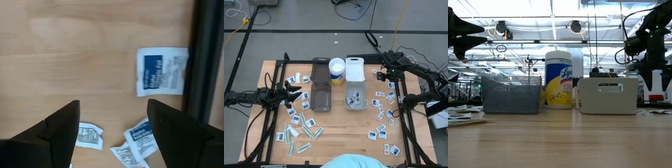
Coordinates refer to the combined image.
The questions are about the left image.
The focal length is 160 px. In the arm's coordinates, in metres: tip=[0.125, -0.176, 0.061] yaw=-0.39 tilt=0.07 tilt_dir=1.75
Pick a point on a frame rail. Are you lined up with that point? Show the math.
Frame rail: at (208, 51)
Going straight down, the gripper lands at: (109, 77)
Offset right in the picture ≈ 0.089 m
Offset up in the picture ≈ 0.030 m
Picture right, in the arm's axes = (cos(yaw), sin(yaw)) = (cos(-0.39), sin(-0.39)) = (0.925, -0.380)
Picture up, in the arm's axes = (-sin(yaw), cos(yaw)) = (0.380, 0.925)
Move = offset right × picture right + offset up × picture up = 0.089 × (0.925, -0.380) + 0.030 × (0.380, 0.925) = (0.094, -0.006) m
New position = tip + move = (0.125, -0.176) + (0.094, -0.006) = (0.219, -0.182) m
Length of the move = √(0.094² + (-0.006)²) = 0.094 m
Lined up (within 0.02 m)? 0.094 ≥ 0.02, so no
